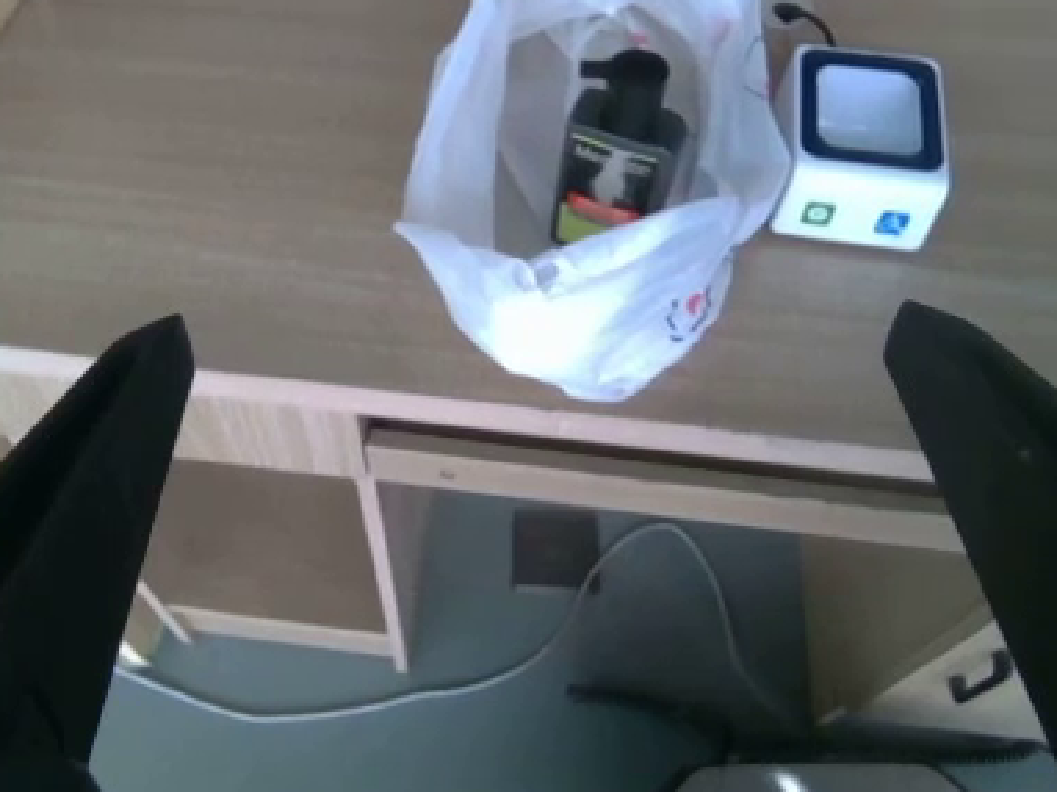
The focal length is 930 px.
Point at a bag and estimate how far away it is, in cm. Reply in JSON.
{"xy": [565, 306], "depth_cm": 43.3}
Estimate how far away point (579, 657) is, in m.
1.14
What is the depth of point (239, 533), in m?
1.11
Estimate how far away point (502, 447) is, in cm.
60.9
